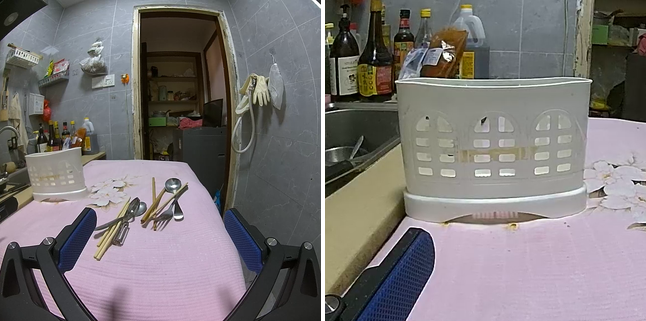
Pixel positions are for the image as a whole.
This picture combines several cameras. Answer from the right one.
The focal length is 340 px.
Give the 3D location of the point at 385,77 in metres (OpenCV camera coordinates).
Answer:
(-0.266, -0.204, 0.839)

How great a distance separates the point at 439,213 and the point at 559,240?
0.11 meters

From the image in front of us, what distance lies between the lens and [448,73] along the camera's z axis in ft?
2.81

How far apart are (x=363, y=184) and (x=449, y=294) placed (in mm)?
208

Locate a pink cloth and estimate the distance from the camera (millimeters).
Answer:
[582, 315], 192 millimeters

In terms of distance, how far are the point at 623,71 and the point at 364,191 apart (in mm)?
2040

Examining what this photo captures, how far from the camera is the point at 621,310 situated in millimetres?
192

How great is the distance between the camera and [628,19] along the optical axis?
189.0 cm

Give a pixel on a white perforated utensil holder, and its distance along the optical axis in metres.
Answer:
[495, 143], 0.295 metres

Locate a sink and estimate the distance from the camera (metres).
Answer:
[339,132], 0.807 metres

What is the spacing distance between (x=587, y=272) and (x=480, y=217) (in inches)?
4.61

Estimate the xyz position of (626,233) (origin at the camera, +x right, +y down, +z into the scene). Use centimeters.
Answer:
(12.1, 6.6, 27.7)

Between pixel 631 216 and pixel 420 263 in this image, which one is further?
pixel 631 216

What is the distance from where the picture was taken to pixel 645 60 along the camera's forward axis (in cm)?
134.8

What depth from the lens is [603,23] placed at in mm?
1906

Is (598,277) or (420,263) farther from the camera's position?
(598,277)

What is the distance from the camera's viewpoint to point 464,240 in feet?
0.93

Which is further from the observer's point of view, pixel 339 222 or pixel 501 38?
pixel 501 38

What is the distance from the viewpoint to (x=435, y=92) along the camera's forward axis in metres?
0.28

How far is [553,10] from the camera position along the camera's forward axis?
0.88 meters
